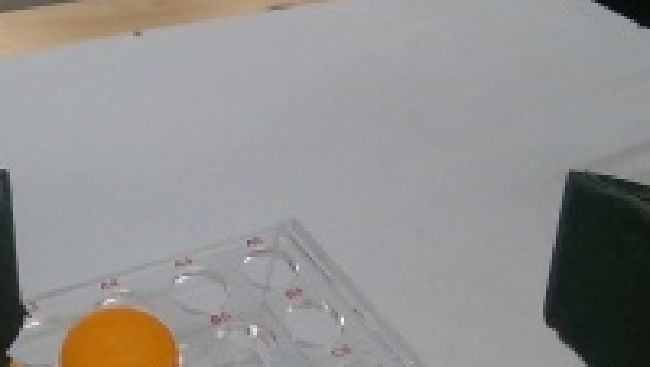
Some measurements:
How far from the camera would you say the spot at [261, 47] is in centimeters?
48.5
Where along the depth axis is the spot at [177, 99], counting from the camera in centimeters?
41.4
Ranking the spot at [459, 82] and the spot at [209, 89] by distance from the camera, which comes out farther?
spot at [459, 82]
Now find how far the spot at [245, 167] is from the spot at [261, 47]. In centimeters, please.
14.1
Guess how far the spot at [245, 167] is from the lens. In centimeters, please.
37.3
does the spot at [589, 63] sit further than 100 cm away from the lens
no
How far is the spot at [160, 14] from me, looking through this camera in centimeters?
53.7
